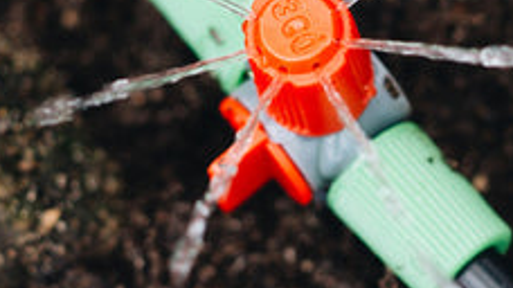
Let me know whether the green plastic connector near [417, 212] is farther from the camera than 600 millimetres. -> no
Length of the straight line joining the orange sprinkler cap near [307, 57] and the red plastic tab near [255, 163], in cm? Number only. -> 3.4
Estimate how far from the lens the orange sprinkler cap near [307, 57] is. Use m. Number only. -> 0.290
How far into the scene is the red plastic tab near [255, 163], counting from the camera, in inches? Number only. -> 12.5
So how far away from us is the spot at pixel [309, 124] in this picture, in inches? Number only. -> 12.0
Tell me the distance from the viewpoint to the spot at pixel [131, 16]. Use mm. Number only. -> 367
